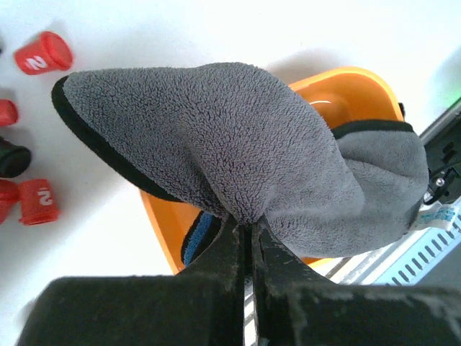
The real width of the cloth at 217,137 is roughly 6.7 centimeters.
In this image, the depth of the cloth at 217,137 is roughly 11.7 centimeters.
